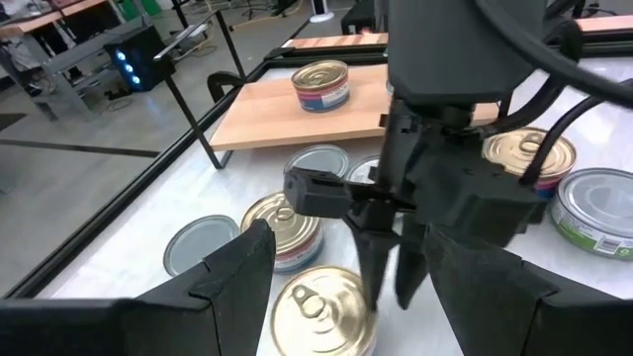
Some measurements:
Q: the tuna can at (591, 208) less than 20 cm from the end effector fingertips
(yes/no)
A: no
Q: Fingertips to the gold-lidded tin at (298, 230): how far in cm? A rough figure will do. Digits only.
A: 23
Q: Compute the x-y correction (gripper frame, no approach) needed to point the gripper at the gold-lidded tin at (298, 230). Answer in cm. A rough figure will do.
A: 3 to the left / 11 down
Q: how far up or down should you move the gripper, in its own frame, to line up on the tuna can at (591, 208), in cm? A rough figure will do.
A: 7 down
